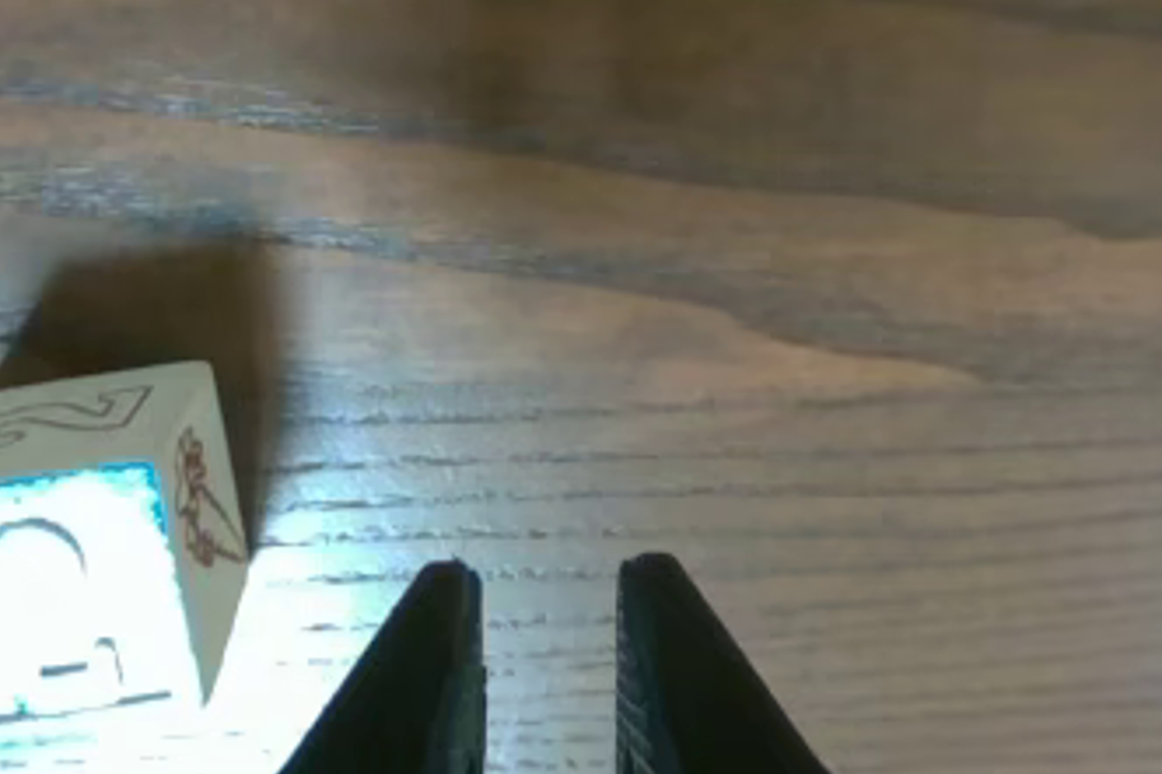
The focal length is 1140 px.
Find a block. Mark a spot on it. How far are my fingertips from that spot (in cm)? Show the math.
Where the fingertips would meet: at (532, 643), depth ≈ 9.5 cm
Block: at (50, 534), depth ≈ 11.2 cm
Ahead = object depth - fingertip depth = 11.2 - 9.5 = 1.7 cm
Right of the fingertips ≈ -4.8 cm
Down from the fingertips ≈ -0.4 cm
Distance = √(ahead² + right² + down²) = √(1.7² + (-4.8)² + (-0.4)²) = 5.1 cm
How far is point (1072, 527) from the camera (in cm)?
15.6
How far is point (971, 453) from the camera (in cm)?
15.3
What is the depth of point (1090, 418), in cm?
15.3
